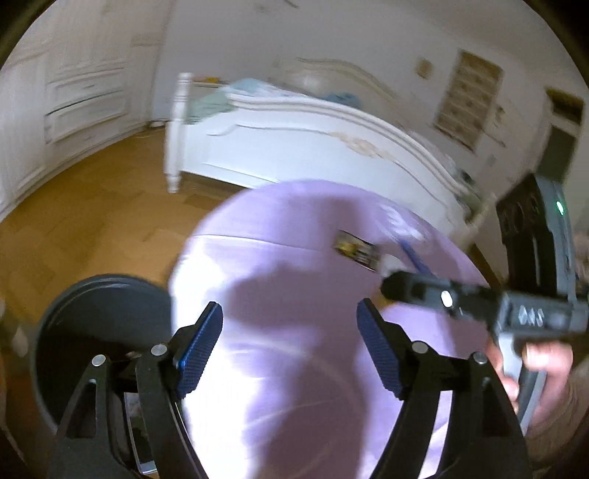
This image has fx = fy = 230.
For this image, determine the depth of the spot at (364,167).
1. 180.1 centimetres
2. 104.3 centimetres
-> 2. 104.3 centimetres
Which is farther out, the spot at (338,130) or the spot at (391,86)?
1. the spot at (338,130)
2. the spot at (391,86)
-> 2. the spot at (391,86)
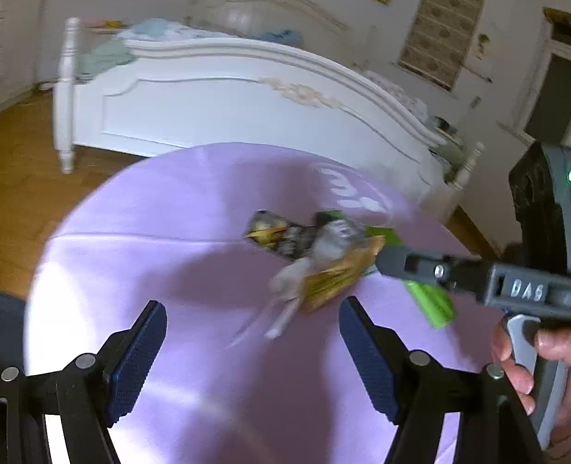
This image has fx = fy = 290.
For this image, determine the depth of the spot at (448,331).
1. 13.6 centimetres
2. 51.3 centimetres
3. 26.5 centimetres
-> 3. 26.5 centimetres
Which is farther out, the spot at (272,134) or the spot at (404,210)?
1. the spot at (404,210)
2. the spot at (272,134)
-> 2. the spot at (272,134)
